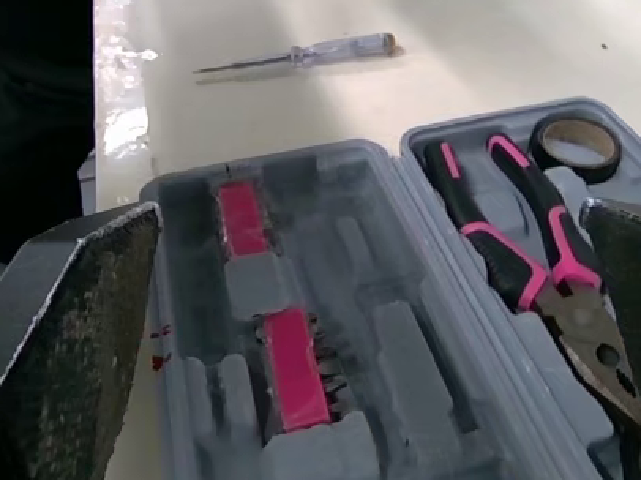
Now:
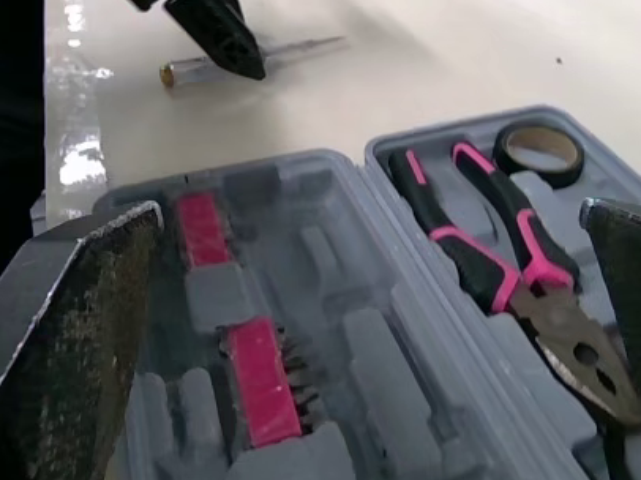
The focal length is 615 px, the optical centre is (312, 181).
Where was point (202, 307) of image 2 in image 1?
[240, 295]
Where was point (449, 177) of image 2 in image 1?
[484, 170]
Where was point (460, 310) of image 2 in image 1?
[486, 306]
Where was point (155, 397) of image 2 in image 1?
[195, 379]
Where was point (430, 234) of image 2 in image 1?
[461, 229]
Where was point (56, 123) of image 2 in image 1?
[104, 105]
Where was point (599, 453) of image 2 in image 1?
[614, 453]
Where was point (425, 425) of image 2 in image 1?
[447, 417]
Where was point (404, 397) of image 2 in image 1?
[429, 389]
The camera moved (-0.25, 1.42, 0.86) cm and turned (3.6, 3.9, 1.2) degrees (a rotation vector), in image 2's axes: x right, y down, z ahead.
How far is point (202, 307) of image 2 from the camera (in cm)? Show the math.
Match in image 1: (240, 295)
Lens distortion: small
With the camera's turn undone = (240, 295) rotated by (-3.6, -3.9, -1.2) degrees = (199, 339)
Parallax in y = 339 - 307 = 32 px
Pixels from centre = 339 - 181 = 158 px
Depth = (focal length * move down - pixels from centre * move ahead) / parallax = (615 * 1.42 - 158 * 0.86) / 32 = (873.3 - 135.88) / 32 = 737.42 / 32 = 23.0 cm
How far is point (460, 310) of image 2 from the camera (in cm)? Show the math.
Match in image 1: (486, 306)
Lens distortion: small
With the camera's turn undone = (486, 306) rotated by (-3.6, -3.9, -1.2) degrees = (447, 341)
Parallax in y = 341 - 310 = 31 px
Pixels from centre = 341 - 181 = 160 px
Depth = (focal length * move down - pixels from centre * move ahead) / parallax = (615 * 1.42 - 160 * 0.86) / 31 = (873.3 - 137.6) / 31 = 735.7 / 31 = 23.7 cm
